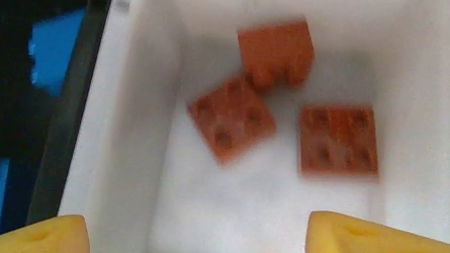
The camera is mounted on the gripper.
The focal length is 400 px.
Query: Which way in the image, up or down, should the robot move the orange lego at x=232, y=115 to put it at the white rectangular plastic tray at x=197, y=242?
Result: Down.
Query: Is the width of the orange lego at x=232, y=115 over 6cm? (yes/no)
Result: No.
